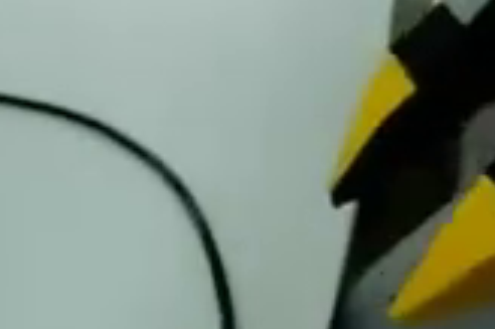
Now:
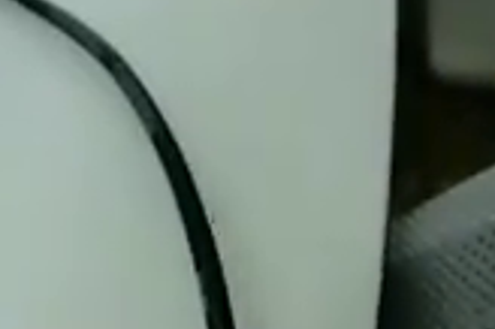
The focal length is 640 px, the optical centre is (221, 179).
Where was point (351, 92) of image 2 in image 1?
[328, 202]
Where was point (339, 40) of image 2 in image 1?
[325, 169]
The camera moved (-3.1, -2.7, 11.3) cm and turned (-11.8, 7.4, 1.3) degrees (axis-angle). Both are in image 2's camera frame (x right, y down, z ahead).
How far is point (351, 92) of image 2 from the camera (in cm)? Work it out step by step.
Same point in image 1: (328, 202)
Lens distortion: small
Corrected for the turn = (328, 202) rotated by (11.8, -7.4, -1.3) degrees = (244, 68)
Parallax in x = 244 − 351 = -107 px
Pixels from centre = 244 − 221 = 23 px
Depth = (focal length × move right − pixels from centre × move ahead) / parallax = (640 × (-3.1) − 23 × 11.3) / (-107) = (-1984 − 259.9) / (-107) = -2243.9 / (-107) = 21.0 cm
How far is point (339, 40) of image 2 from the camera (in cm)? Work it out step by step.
Same point in image 1: (325, 169)
Lens distortion: small
Corrected for the turn = (325, 169) rotated by (11.8, -7.4, -1.3) degrees = (241, 34)
Parallax in x = 241 − 339 = -98 px
Pixels from centre = 241 − 221 = 20 px
Depth = (focal length × move right − pixels from centre × move ahead) / parallax = (640 × (-3.1) − 20 × 11.3) / (-98) = (-1984 − 226) / (-98) = -2210 / (-98) = 22.6 cm
